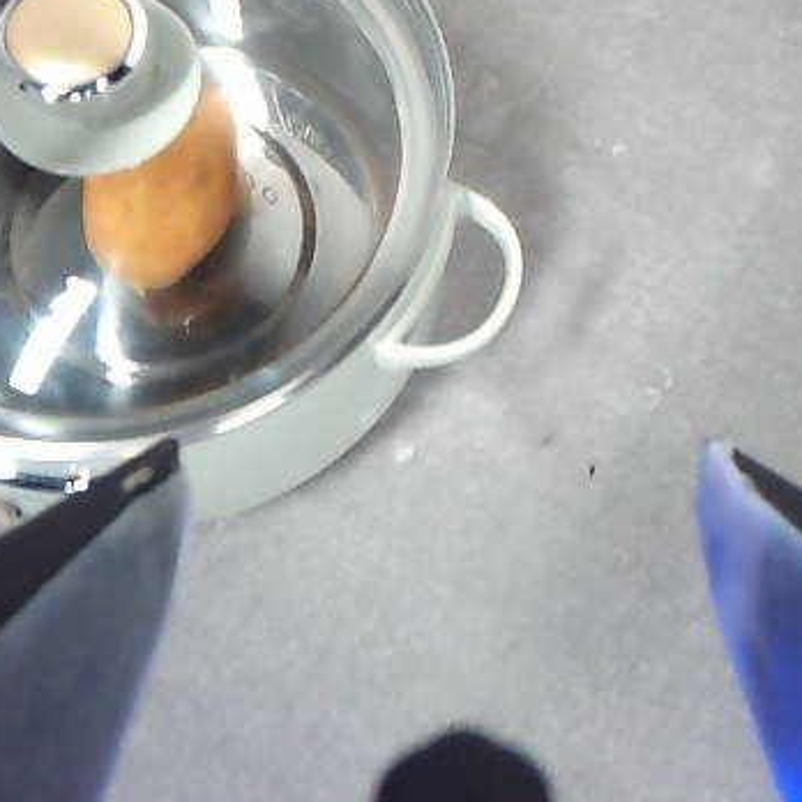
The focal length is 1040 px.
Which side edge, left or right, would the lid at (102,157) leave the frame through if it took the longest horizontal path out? Right
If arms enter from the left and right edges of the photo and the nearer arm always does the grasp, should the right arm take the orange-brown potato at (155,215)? No
